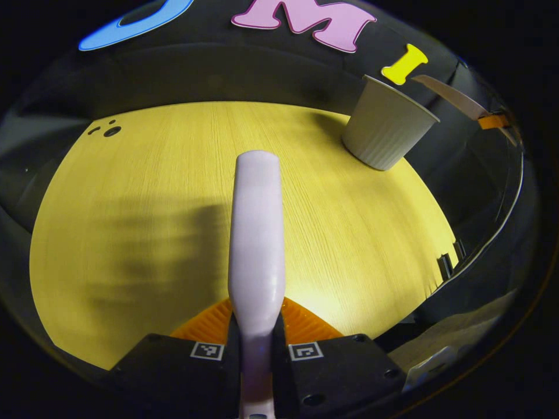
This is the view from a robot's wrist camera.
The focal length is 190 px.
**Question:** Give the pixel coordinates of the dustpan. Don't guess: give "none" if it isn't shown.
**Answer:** none

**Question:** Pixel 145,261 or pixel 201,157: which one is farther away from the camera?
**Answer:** pixel 201,157

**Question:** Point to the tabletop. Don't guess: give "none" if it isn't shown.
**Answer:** 144,191

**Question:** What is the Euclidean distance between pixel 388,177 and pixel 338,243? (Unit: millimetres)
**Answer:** 314

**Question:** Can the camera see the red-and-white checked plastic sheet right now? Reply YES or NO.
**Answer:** NO

